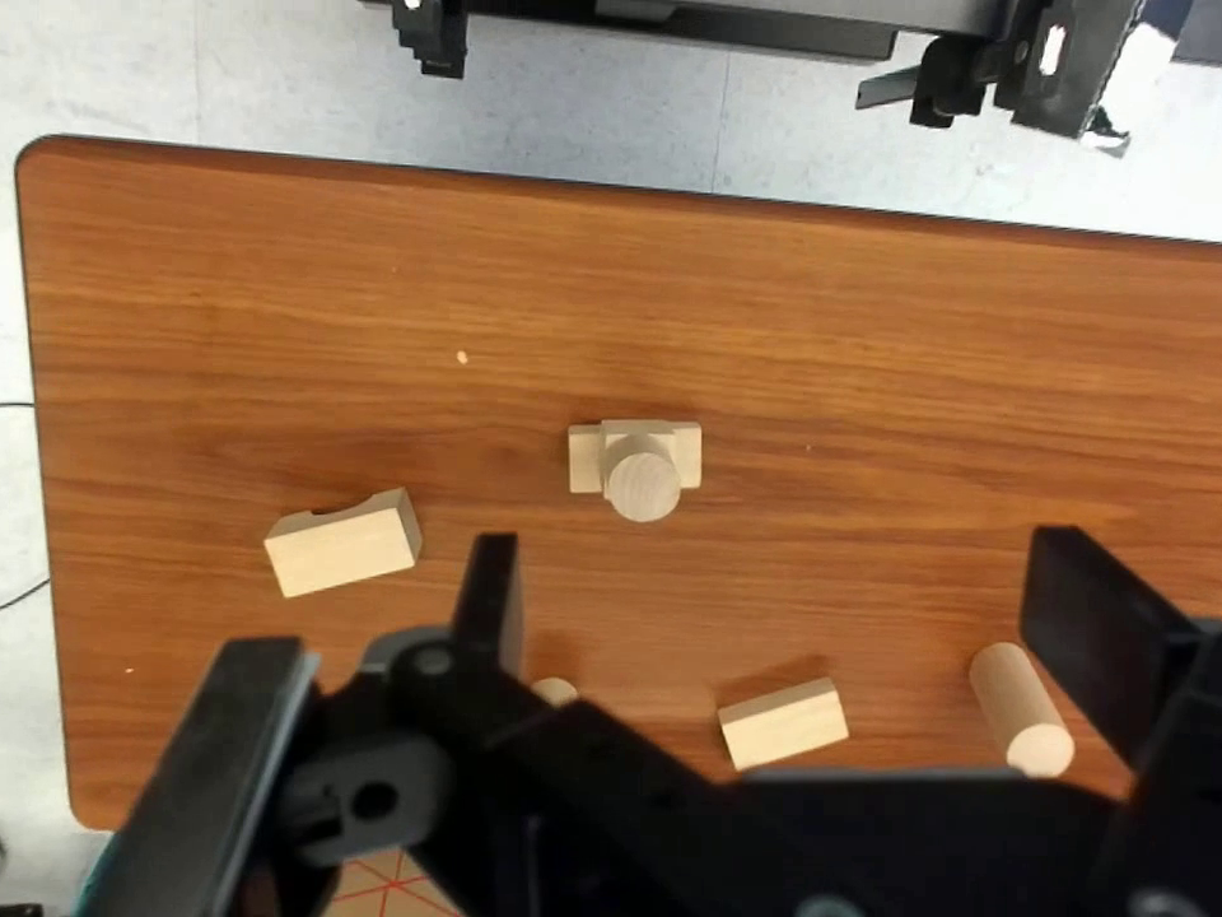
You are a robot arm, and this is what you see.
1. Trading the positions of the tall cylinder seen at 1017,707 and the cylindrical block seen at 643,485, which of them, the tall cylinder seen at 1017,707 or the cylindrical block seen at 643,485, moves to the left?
The tall cylinder.
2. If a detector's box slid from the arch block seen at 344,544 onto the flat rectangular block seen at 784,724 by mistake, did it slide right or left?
Right.
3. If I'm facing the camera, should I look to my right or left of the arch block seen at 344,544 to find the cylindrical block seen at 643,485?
Left.
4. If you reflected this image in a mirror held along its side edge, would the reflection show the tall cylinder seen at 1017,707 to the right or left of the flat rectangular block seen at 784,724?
Left.
